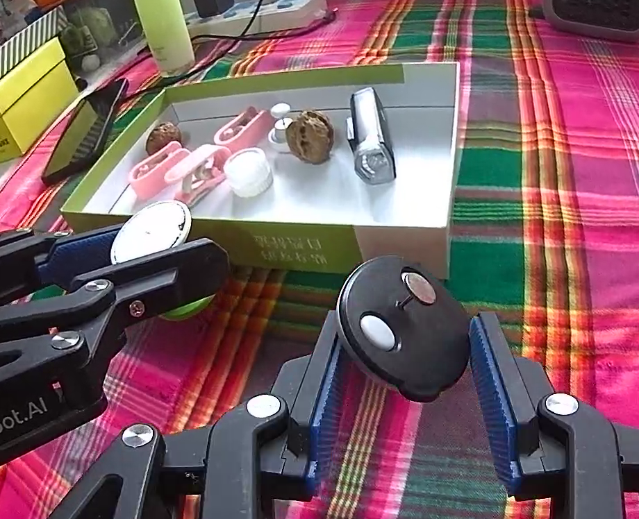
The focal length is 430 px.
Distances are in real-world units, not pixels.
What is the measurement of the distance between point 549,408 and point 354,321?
50 mm

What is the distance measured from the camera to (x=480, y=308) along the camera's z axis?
0.171 m

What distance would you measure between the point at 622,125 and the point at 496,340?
22.4cm

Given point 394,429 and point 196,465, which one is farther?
point 394,429

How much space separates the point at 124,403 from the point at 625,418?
0.218 metres

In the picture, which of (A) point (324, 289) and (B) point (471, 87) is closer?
(A) point (324, 289)

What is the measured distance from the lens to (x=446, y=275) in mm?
182

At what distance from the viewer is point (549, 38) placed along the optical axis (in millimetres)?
319

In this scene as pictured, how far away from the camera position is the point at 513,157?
22.5 centimetres

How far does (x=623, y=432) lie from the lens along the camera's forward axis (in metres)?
0.064

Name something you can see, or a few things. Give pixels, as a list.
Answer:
- green spool (188, 307)

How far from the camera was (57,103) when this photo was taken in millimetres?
486

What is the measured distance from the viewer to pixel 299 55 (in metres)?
0.385

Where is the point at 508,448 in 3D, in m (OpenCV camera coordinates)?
(0.033, 0.036, 0.069)

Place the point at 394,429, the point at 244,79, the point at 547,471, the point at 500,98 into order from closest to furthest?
the point at 547,471 < the point at 394,429 < the point at 500,98 < the point at 244,79

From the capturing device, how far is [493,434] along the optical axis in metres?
0.081

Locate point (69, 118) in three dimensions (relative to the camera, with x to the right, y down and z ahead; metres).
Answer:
(-0.300, -0.150, 0.419)

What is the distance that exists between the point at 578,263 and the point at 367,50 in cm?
28.8
